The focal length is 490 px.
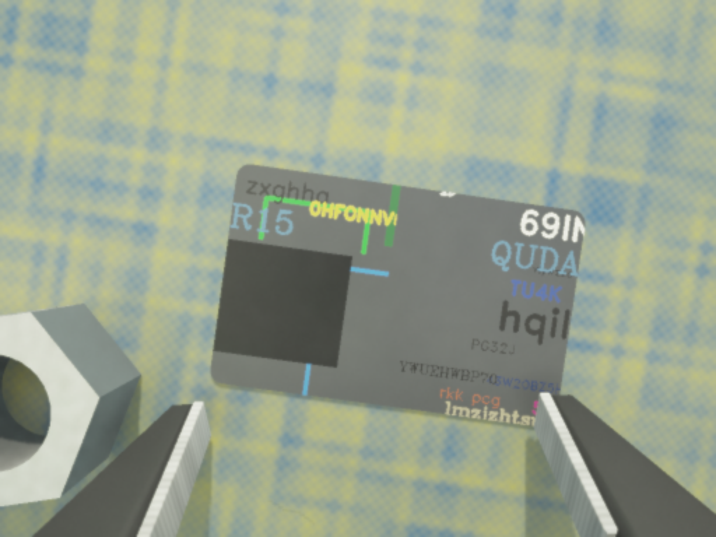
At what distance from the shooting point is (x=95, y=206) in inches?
4.72

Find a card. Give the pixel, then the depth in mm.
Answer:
[395,295], 120 mm

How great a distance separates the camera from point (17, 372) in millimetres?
121

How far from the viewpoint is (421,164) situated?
12.1 centimetres

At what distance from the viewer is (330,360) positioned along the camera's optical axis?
0.121m

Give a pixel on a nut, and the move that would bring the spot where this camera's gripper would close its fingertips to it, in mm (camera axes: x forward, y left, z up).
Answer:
[77, 396], offset (-16, 60, 8)

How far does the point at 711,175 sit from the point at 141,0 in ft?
0.478

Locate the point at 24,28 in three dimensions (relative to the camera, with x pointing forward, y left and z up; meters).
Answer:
(0.119, 0.081, 0.058)

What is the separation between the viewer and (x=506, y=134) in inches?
4.76

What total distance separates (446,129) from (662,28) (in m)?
0.058

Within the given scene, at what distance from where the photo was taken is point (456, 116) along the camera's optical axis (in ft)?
0.396

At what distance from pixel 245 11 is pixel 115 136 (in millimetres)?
44

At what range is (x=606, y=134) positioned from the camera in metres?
0.121

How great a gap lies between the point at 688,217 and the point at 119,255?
140 mm

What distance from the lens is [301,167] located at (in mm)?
120

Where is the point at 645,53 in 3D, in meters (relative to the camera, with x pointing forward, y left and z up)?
(0.121, -0.071, 0.053)
